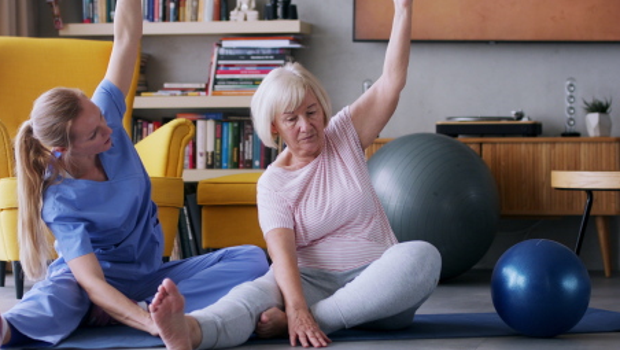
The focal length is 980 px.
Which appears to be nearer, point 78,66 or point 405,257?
point 405,257

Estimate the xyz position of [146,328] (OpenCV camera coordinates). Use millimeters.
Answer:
(-401, 376, 2401)

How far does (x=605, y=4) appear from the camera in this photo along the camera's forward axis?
4595mm

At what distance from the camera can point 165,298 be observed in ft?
6.80

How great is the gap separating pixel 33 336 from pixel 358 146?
96 cm

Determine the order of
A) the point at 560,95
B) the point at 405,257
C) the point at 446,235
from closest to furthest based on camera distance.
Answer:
1. the point at 405,257
2. the point at 446,235
3. the point at 560,95

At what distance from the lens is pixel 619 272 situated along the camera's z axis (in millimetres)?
4569

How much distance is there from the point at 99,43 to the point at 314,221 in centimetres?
217

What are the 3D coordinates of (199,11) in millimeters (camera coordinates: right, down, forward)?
(-552, -816, 4886)

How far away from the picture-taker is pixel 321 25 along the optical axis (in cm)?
494

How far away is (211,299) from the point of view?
2.72m

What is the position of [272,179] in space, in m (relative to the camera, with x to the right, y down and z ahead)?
(-0.10, 0.01, 2.55)

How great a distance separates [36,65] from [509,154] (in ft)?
6.94

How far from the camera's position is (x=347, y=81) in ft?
16.1

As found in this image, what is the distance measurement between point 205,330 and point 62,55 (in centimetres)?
231

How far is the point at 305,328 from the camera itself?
93.5 inches

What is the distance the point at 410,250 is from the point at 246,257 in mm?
630

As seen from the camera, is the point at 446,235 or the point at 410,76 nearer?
the point at 446,235

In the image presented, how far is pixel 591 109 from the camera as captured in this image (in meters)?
4.52

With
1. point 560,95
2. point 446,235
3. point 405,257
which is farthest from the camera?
point 560,95

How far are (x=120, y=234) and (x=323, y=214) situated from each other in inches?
21.7

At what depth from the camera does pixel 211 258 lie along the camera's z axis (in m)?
2.86

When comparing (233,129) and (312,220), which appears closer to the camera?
(312,220)
